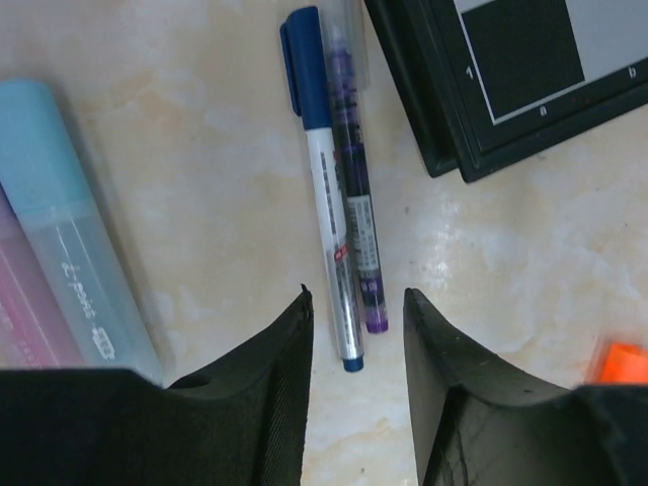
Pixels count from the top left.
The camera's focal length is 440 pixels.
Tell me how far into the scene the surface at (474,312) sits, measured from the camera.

~0.19 m

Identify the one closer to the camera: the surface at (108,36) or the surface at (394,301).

the surface at (108,36)

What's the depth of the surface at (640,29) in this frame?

~0.14 m

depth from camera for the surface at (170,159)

~0.17 m

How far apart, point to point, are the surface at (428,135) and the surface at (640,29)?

~0.08 m

